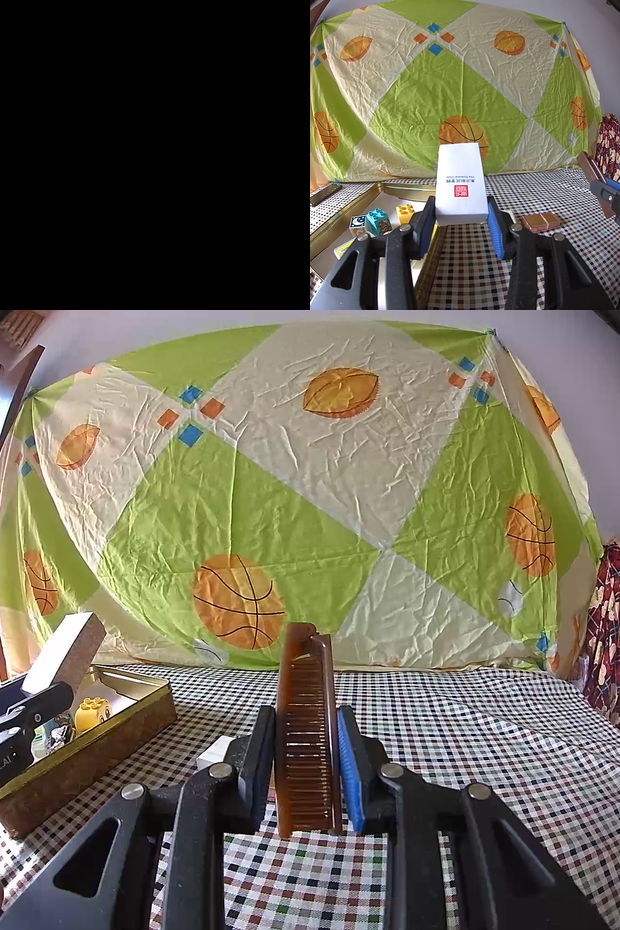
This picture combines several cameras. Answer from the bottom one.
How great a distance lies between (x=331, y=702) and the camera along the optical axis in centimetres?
11.5

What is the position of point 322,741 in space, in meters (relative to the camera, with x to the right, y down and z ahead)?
(0.005, 0.045, 0.103)

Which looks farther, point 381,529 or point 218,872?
point 381,529

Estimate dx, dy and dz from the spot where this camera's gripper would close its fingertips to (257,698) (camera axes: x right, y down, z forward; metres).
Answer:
(-0.073, 0.068, 0.282)

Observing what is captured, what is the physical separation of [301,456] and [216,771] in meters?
0.467

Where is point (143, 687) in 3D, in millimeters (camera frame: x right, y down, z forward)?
(-238, 94, 361)

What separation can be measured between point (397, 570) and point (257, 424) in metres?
0.340

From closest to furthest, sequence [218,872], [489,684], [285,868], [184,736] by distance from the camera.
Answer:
[218,872], [285,868], [184,736], [489,684]

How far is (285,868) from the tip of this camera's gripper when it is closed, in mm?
122

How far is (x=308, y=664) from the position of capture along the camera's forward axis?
12.9 centimetres

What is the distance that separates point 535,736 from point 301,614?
38.5 centimetres

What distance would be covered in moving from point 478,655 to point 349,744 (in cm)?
47.6

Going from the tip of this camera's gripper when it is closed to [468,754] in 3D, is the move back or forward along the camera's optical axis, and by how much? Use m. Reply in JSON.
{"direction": "forward", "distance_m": 0.130}

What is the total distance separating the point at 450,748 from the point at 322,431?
0.491 m

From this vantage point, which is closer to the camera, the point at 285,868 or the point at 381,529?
the point at 285,868

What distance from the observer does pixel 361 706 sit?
1.256 ft

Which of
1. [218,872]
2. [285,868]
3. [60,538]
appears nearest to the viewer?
[218,872]

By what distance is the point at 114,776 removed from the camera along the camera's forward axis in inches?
8.40

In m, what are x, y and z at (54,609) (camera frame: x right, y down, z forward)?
(-0.583, -0.038, 0.480)

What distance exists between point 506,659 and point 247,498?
0.539 m

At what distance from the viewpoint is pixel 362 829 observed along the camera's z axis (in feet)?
0.196

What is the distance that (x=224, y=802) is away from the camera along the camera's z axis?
64mm

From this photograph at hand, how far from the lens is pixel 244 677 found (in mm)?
489

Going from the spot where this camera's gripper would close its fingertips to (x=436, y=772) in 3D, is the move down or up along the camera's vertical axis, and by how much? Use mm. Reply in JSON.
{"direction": "down", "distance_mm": 99}

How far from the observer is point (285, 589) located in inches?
18.12

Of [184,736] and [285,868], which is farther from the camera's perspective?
[184,736]

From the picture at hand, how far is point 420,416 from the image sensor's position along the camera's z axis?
401 millimetres
